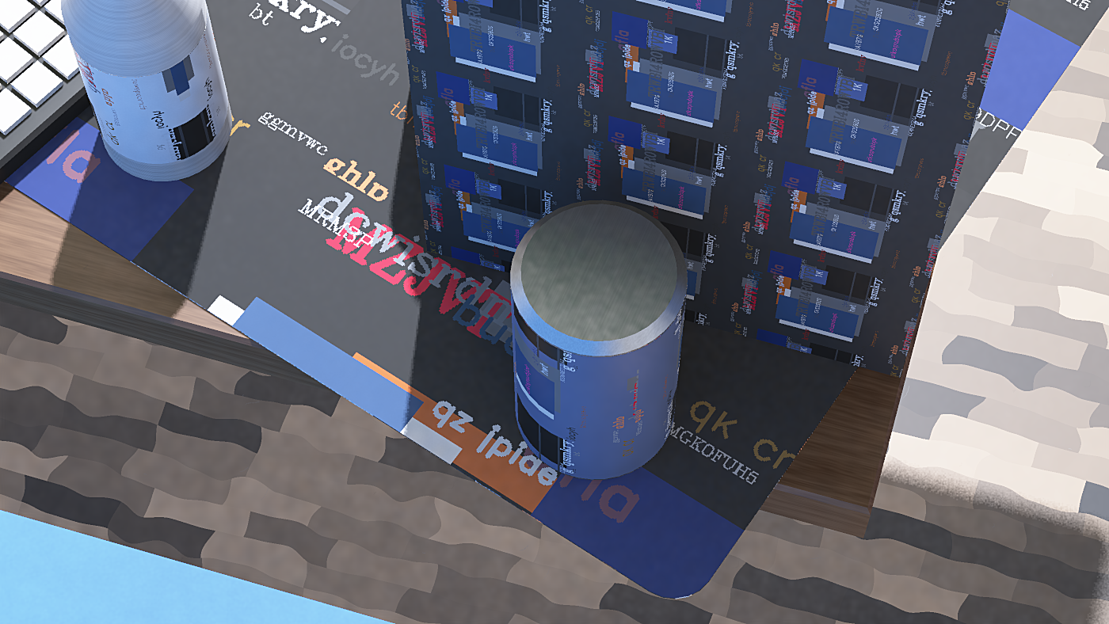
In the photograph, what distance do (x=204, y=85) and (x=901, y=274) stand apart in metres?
0.303

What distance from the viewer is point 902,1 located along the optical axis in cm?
76.1

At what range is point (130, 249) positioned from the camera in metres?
1.016

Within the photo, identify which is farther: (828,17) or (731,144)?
(731,144)

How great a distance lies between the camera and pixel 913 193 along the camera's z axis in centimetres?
85.9

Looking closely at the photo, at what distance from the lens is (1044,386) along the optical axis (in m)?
1.764

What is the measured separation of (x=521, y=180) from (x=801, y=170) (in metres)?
0.125

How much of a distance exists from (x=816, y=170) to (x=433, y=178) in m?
0.172

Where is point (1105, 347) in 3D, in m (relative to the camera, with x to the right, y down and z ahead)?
(0.416, 0.027, 1.779)

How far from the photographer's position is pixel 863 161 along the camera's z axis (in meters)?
0.851

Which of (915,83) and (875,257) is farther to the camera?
(875,257)

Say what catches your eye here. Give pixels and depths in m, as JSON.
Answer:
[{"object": "can", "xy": [596, 337], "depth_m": 0.860}]

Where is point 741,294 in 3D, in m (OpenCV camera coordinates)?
(0.076, -0.007, 0.965)

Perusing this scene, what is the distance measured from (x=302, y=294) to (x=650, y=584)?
0.197m

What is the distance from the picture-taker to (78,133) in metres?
1.044

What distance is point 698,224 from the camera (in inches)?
36.44

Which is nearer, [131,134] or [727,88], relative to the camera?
[727,88]

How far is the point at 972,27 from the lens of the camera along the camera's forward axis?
0.762 meters
